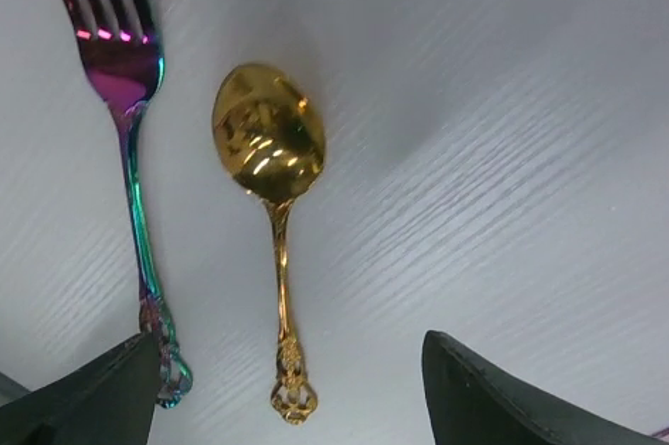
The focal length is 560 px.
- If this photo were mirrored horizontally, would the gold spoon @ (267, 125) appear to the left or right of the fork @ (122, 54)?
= left
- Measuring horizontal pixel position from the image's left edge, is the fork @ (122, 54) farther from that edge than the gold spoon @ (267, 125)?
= no
